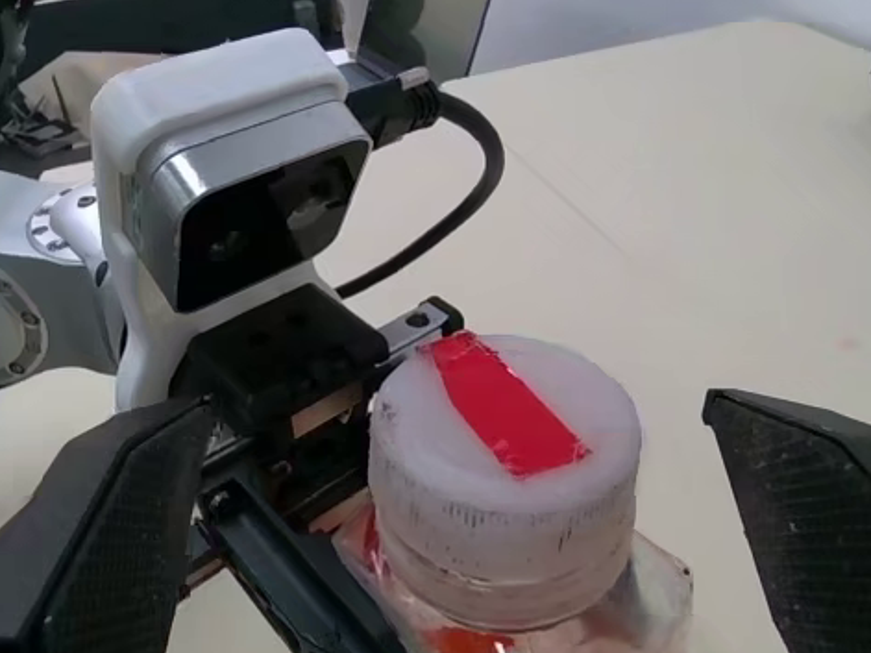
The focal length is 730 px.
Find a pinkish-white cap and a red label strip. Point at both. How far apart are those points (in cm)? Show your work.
Pinkish-white cap: at (502, 550), depth ≈ 10.1 cm
Red label strip: at (531, 441), depth ≈ 10.4 cm
Gap in the image plane ≈ 1.5 cm
Depth gap = 10.4 − 10.1 = 0.3 cm
Distance = √(gap in the image plane² + depth gap²) = √(1.5² + 0.3²) = 1.5 cm
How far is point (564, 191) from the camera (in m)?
0.54
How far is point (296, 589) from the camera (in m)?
0.14
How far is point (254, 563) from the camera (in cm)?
14.4
